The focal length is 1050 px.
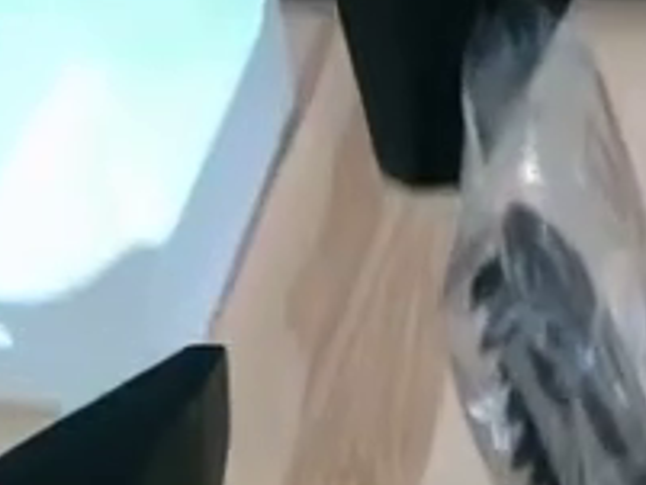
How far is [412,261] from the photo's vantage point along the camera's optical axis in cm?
38.8

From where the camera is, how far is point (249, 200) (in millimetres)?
410

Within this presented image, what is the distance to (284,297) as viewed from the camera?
1.285 feet

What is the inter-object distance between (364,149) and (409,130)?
1.016ft

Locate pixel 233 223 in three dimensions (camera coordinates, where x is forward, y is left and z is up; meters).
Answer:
(0.396, 0.033, 0.007)

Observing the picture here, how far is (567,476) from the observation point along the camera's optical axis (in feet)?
0.31

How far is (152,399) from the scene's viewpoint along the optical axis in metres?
0.09

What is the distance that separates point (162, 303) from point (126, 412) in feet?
0.84

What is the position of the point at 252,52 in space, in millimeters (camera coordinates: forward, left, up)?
(399, 26, 72)

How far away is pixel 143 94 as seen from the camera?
1.539 ft

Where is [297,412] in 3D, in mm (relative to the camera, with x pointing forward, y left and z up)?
(358, 8, -58)

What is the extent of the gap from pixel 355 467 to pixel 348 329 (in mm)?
55

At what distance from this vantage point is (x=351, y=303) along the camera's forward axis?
38.2cm

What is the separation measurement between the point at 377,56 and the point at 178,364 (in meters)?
0.04

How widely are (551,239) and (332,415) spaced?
0.26 meters

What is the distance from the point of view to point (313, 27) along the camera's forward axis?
19.30 inches

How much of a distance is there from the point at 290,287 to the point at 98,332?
0.277 feet

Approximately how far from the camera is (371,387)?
35.8 cm
